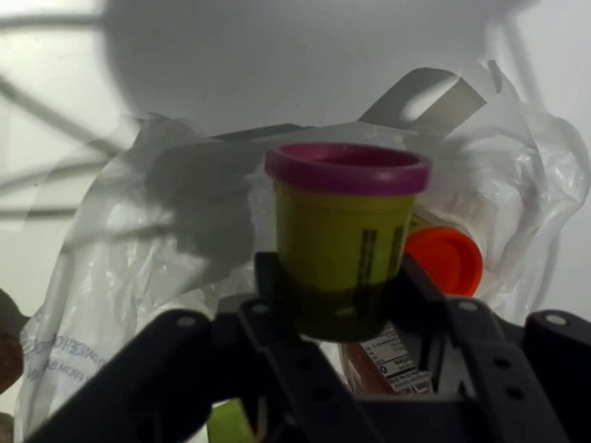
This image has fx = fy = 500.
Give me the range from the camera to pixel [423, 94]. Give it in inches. About 10.9 in
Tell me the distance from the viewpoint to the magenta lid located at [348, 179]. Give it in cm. About 13.4 cm
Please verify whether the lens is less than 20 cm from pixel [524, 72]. No
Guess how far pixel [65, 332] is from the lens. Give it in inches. About 8.5 in
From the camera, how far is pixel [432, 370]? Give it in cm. About 13.9 cm
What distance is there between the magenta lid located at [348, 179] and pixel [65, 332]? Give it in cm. About 15.4 cm
